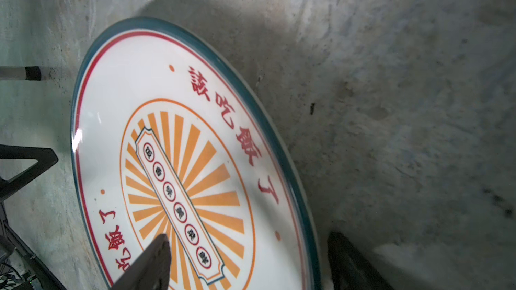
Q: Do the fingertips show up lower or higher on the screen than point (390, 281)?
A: higher
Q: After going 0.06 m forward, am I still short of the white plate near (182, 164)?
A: no
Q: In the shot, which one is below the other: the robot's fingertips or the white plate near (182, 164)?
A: the robot's fingertips
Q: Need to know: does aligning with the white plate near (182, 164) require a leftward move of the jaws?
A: yes
